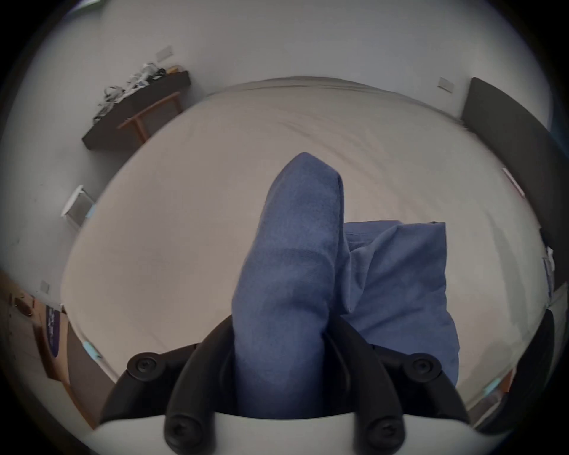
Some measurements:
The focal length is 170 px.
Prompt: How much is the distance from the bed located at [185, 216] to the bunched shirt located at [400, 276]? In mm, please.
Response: The distance is about 285 mm.

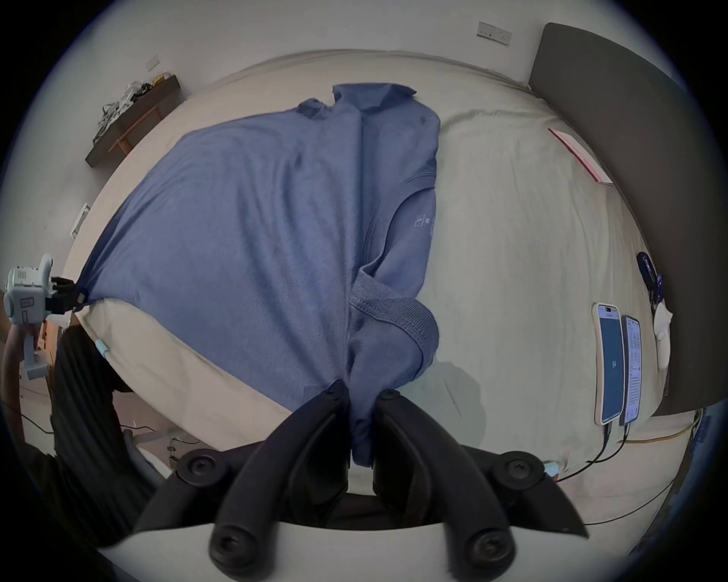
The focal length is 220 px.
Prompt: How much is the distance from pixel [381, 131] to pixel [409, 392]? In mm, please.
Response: The distance is about 311 mm.

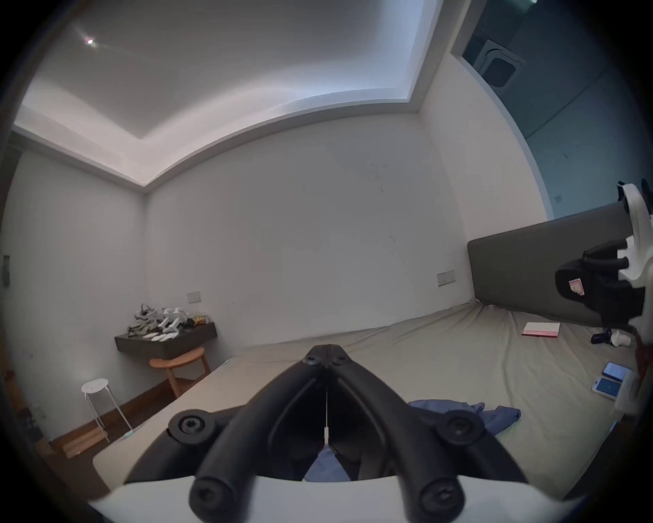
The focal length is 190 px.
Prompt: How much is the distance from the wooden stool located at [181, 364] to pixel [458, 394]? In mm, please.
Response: The distance is about 1428 mm.

